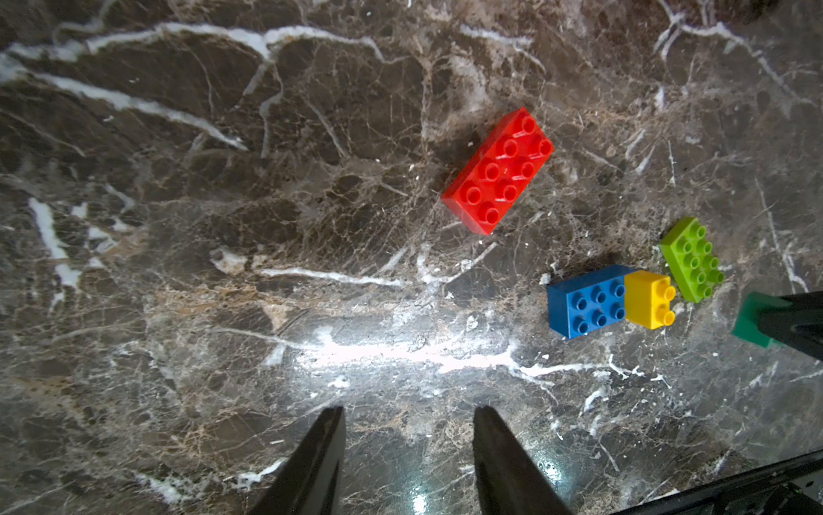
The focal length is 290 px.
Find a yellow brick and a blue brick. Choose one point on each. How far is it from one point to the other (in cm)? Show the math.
Yellow brick: at (650, 290), depth ≈ 18.7 cm
Blue brick: at (587, 299), depth ≈ 19.4 cm
Offset across the image ≈ 3.7 cm
Depth offset = 19.4 − 18.7 = 0.7 cm
Straight-line distance = √(offset across the image² + depth offset²) = √(3.7² + 0.7²) = 3.8 cm
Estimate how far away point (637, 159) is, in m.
0.213
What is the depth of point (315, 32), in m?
0.146
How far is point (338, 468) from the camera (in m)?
0.091
